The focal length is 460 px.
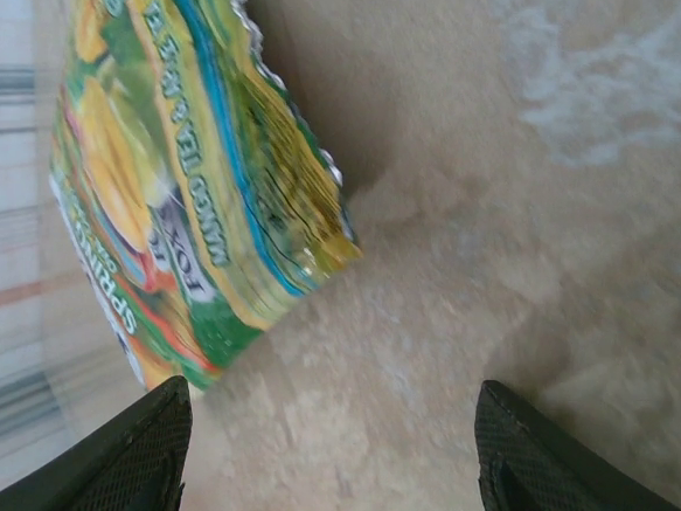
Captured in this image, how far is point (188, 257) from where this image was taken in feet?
0.366

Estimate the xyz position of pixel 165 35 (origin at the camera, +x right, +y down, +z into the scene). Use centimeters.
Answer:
(-4.1, -5.1, 10.5)

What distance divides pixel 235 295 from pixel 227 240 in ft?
0.046

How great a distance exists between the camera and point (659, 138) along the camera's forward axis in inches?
2.48

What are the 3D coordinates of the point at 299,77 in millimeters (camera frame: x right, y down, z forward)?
(-10, -42, 108)

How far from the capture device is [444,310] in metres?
0.098

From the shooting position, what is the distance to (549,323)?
0.082 metres

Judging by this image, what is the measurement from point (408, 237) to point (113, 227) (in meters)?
0.093

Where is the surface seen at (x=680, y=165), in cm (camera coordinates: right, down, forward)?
(4.6, -1.2, 6.2)

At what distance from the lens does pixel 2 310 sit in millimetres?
463

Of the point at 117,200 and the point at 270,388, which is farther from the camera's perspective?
the point at 270,388

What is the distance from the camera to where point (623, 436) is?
79 mm

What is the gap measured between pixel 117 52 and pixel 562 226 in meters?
0.113

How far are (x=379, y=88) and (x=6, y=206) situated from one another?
0.363 meters

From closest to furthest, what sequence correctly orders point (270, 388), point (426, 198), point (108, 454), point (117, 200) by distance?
point (108, 454)
point (426, 198)
point (117, 200)
point (270, 388)

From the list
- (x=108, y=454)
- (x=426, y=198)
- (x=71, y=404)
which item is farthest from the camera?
(x=71, y=404)

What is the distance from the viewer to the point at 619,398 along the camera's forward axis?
7.7 centimetres

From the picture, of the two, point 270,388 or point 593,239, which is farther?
point 270,388

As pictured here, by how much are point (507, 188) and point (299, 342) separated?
84mm

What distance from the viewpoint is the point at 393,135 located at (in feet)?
0.309

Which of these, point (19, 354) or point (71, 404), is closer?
point (71, 404)

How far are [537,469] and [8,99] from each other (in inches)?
13.02

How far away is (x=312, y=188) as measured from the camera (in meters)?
0.088
